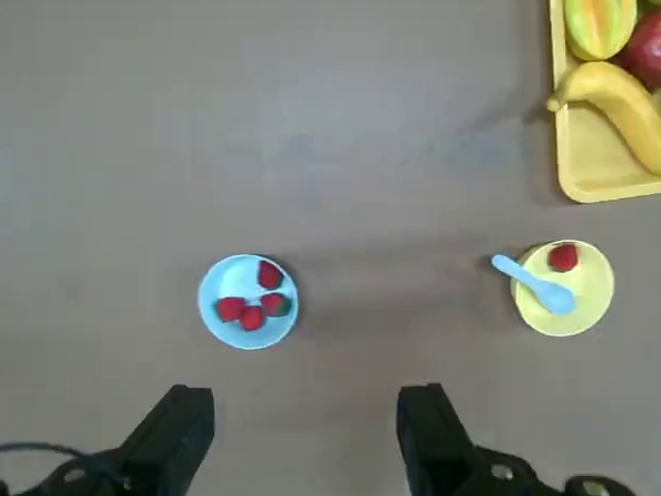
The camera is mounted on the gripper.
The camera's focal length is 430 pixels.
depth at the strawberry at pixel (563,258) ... 51.6 centimeters
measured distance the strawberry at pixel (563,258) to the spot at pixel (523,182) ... 10.5 centimeters
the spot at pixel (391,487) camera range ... 60.9 centimeters
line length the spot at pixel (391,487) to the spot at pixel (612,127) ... 56.3 centimeters
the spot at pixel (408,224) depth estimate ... 55.0 centimeters
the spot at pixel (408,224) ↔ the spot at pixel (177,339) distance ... 34.3 centimeters
